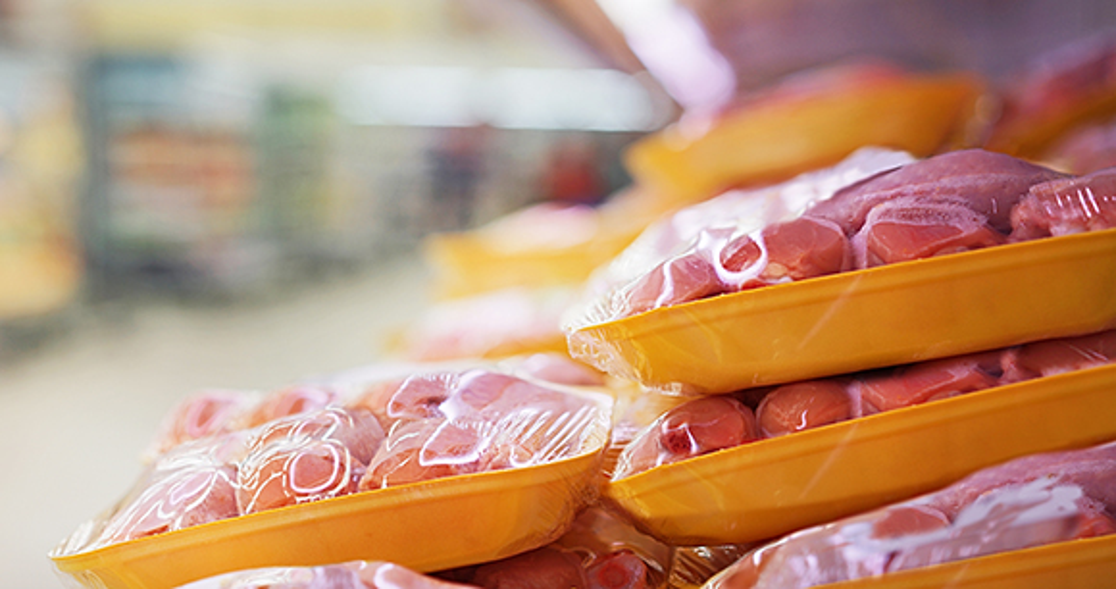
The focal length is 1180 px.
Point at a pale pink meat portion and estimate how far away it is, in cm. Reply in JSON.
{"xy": [939, 181], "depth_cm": 40.9}
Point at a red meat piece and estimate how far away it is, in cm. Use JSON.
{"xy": [920, 231], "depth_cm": 39.2}
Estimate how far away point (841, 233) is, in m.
0.404
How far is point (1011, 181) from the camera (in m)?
0.405
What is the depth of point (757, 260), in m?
0.400
